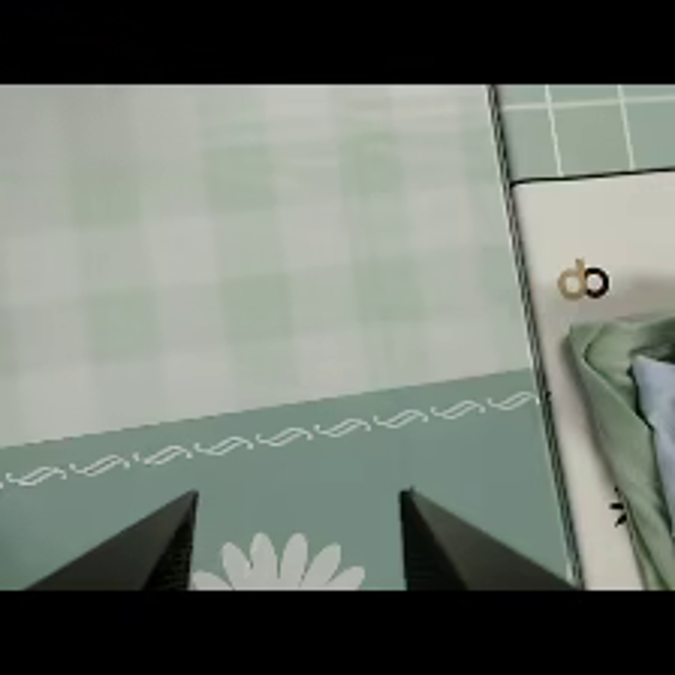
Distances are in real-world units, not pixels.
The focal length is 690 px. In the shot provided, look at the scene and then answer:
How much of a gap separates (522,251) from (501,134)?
0.08 m

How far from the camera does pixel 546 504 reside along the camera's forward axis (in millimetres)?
427

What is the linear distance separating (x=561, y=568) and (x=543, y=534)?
2.3 centimetres

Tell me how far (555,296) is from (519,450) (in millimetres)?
101

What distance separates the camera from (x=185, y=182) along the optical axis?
0.42m

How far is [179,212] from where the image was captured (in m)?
0.42

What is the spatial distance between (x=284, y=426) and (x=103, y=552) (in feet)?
0.88

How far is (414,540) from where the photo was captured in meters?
0.18

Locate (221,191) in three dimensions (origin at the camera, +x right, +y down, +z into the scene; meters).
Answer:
(-0.043, -0.113, 0.422)

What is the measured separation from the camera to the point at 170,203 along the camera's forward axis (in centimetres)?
41.8

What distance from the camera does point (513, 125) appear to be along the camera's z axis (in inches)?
17.70

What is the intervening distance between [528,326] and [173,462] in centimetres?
23.7

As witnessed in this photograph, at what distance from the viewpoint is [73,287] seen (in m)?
0.41

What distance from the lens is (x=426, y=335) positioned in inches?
16.89

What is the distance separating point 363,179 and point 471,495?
20.7 centimetres

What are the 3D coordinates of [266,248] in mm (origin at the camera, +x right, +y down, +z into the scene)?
(-16, -78, 422)

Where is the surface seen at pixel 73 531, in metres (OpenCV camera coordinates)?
(-0.124, 0.089, 0.393)

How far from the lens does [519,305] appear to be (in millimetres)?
438
